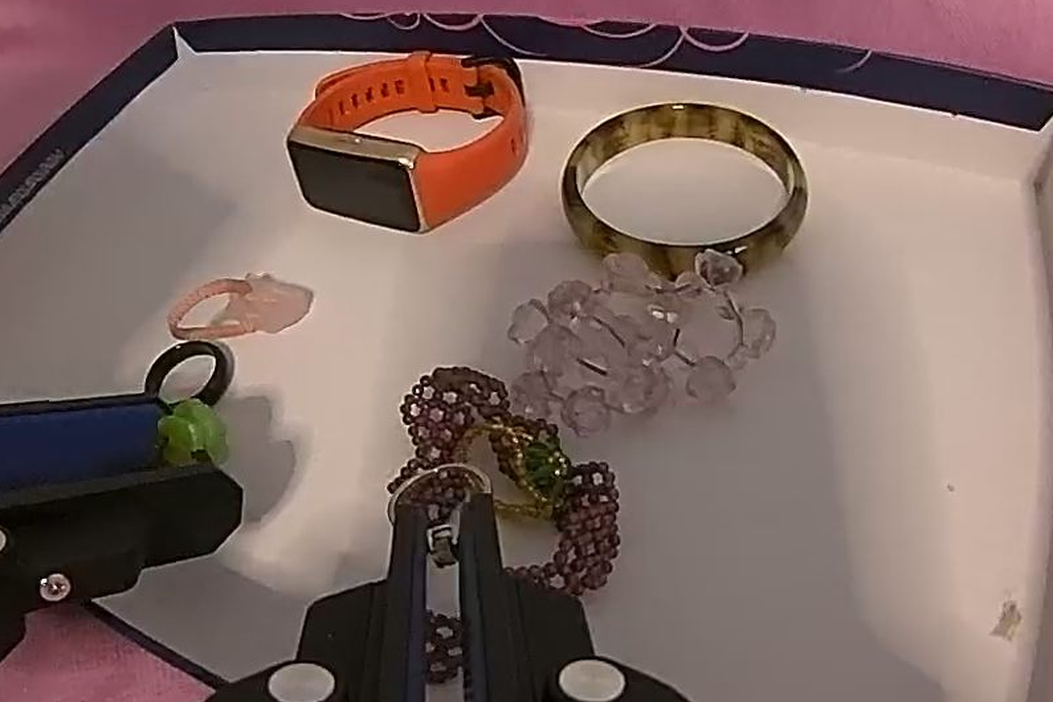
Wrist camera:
width of the orange watch?
(1) 1.3 in (2) 2.5 in
Answer: 2
